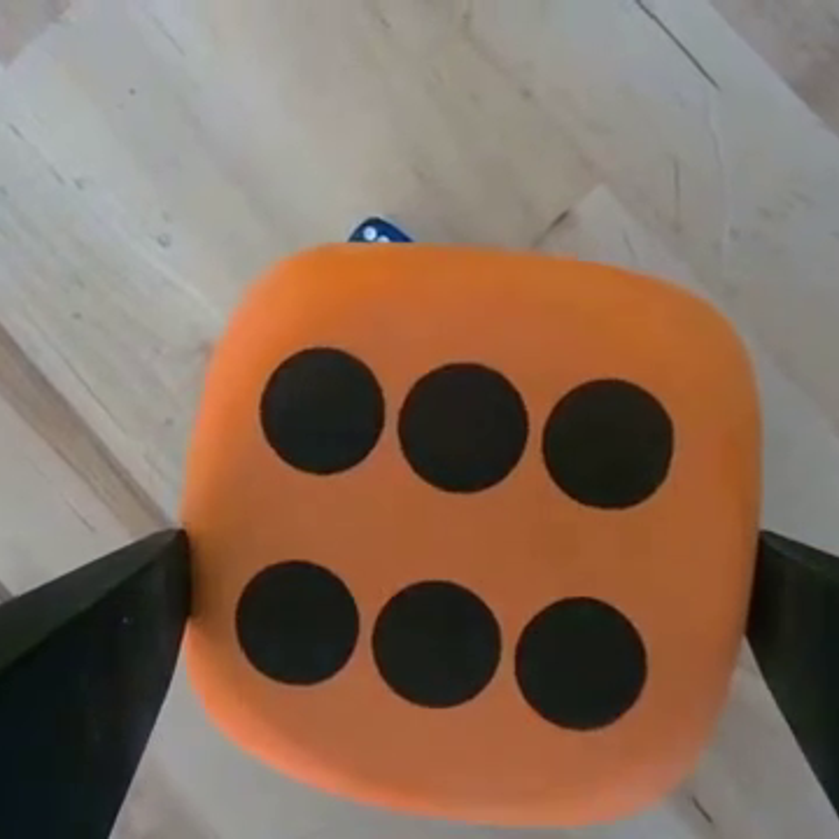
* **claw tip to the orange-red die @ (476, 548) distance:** 1.1 centimetres
